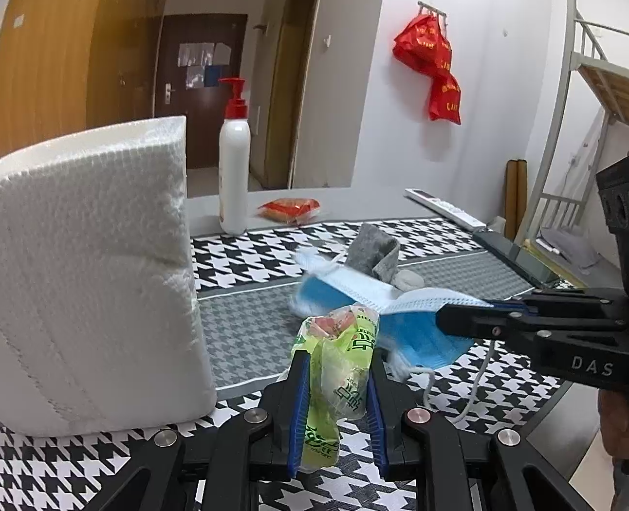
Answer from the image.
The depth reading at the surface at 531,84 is 5.2 feet.
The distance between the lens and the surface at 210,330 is 0.8 feet.
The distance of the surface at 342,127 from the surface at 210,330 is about 4.9 feet.
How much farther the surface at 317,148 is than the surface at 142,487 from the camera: 5.8 feet.
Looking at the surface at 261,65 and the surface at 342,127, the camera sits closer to the surface at 342,127.
